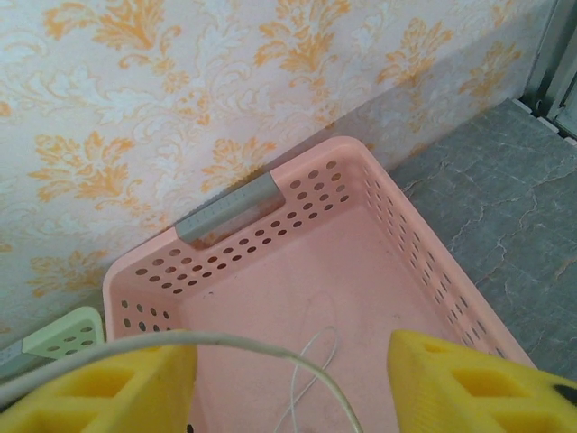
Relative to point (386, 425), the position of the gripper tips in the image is higher.
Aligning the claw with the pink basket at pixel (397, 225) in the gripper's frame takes 7 cm to the right and 4 cm down.
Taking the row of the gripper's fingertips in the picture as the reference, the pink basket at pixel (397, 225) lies above it.
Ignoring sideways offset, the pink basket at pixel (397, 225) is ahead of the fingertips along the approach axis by 14 cm.
